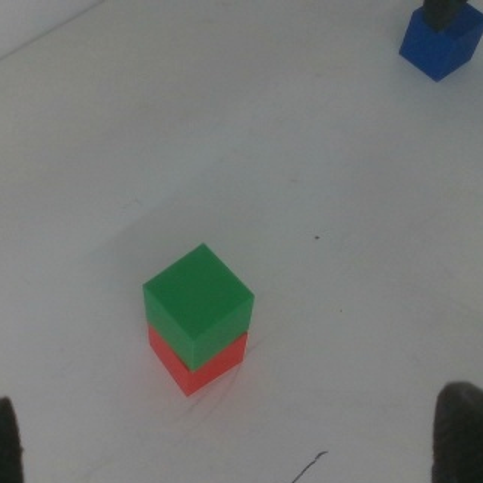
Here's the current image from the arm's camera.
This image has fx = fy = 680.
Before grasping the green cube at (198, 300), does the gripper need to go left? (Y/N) Y.
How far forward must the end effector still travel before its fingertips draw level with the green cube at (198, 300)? 11.0 inches.
